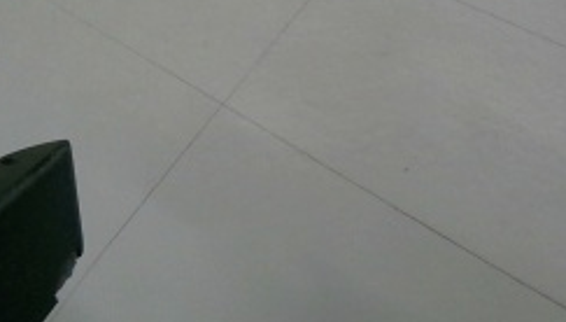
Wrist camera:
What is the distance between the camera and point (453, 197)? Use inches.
I'd say 7.1 in.
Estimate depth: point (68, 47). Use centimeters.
Looks like 22.0 cm.
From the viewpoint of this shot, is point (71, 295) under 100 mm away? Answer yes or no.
No.
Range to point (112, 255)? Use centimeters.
The depth is 18.3 cm.
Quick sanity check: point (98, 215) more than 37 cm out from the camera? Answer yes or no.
No.
